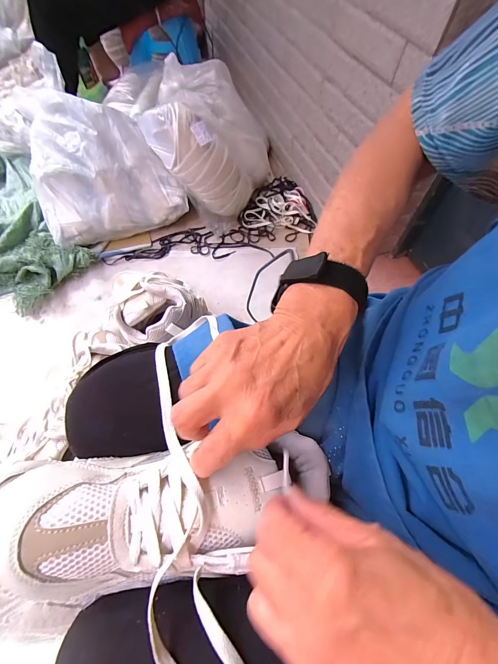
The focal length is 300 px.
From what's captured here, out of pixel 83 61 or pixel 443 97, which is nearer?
pixel 443 97

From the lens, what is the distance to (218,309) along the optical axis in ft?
2.651

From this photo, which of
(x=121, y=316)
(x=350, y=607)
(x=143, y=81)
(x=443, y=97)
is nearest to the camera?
(x=350, y=607)

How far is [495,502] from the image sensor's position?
0.164 metres

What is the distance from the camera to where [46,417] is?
0.509 meters

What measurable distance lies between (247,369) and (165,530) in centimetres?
12.0

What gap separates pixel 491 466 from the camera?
16.4 cm

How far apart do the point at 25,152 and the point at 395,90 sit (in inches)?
53.67

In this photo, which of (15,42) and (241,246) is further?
(15,42)

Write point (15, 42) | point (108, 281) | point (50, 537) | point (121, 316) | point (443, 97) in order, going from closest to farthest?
point (50, 537)
point (443, 97)
point (121, 316)
point (108, 281)
point (15, 42)

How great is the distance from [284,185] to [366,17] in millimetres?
487

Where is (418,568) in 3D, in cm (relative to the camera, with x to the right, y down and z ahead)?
(7.8, 10.9, 13.7)

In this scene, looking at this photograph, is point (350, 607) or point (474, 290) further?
point (474, 290)

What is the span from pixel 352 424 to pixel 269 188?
977 mm

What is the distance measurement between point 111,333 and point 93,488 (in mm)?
470

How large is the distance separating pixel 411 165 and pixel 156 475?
0.999ft

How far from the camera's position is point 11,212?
1.035m

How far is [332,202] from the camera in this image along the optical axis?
241 mm

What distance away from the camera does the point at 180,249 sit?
935mm

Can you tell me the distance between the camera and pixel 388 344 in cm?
26.6

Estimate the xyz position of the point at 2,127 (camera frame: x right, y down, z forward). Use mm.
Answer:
(-930, -773, 1126)

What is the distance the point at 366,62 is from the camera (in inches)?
22.82

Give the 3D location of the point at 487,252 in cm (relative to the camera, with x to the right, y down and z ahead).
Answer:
(16.2, -5.4, 20.2)
